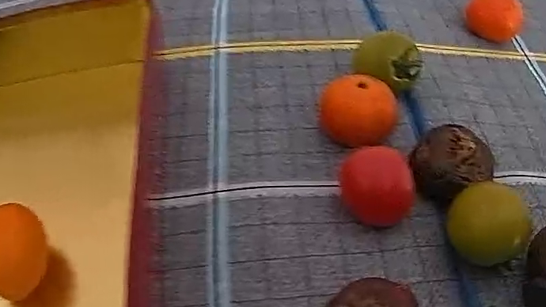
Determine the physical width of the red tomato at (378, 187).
About 30 millimeters.
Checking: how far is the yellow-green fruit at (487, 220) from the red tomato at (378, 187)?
About 46 millimeters.
